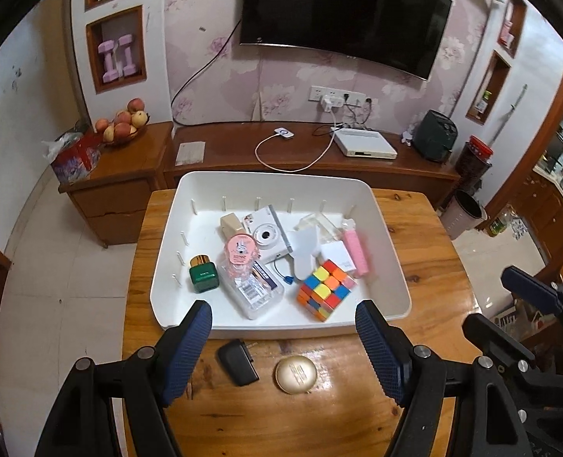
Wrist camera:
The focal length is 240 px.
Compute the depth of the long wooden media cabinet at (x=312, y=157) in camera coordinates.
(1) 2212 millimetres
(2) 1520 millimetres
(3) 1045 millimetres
(3) 1045 millimetres
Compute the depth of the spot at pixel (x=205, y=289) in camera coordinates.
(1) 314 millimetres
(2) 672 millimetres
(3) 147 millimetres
(1) 314 millimetres
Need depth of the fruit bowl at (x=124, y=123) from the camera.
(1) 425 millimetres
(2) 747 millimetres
(2) 747 millimetres
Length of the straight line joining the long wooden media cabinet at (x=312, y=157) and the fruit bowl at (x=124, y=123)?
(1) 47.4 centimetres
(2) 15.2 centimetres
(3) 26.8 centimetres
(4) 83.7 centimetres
(4) 83.7 centimetres
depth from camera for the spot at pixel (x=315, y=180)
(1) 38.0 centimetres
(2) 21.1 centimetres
(1) 38.0 centimetres
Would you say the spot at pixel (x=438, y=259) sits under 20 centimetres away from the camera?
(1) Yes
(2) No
(2) No
